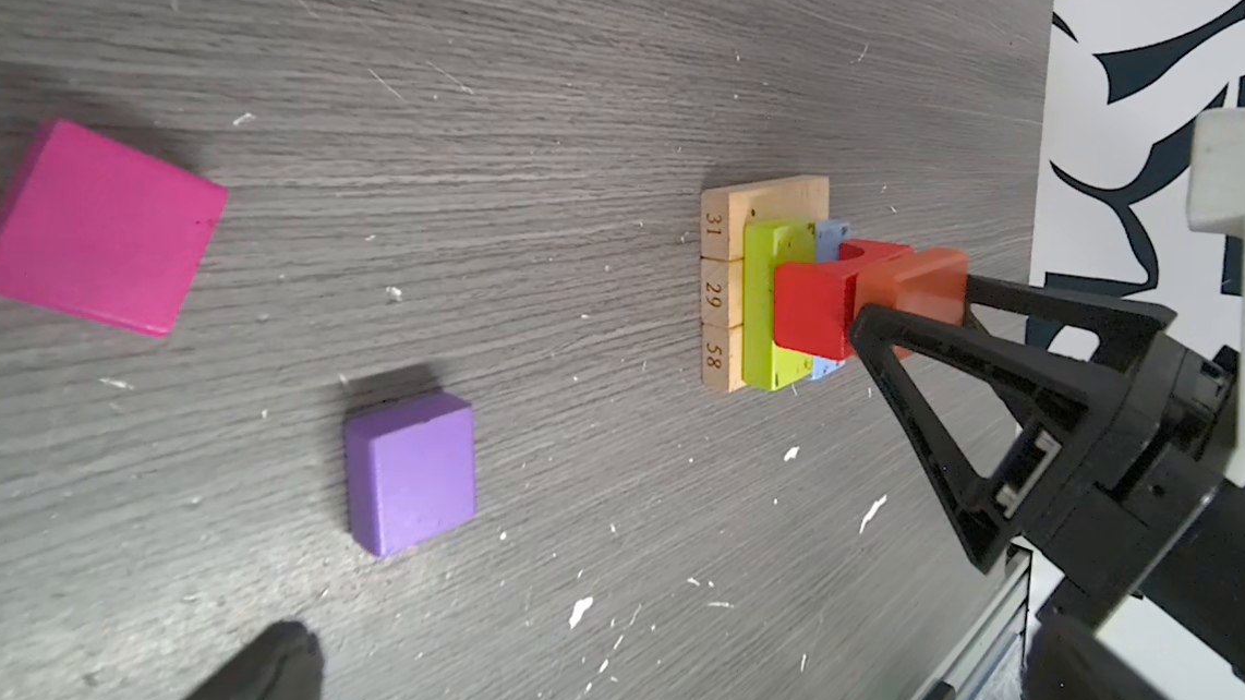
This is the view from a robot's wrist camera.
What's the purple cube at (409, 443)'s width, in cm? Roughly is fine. 3 cm
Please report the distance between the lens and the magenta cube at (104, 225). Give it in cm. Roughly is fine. 13 cm
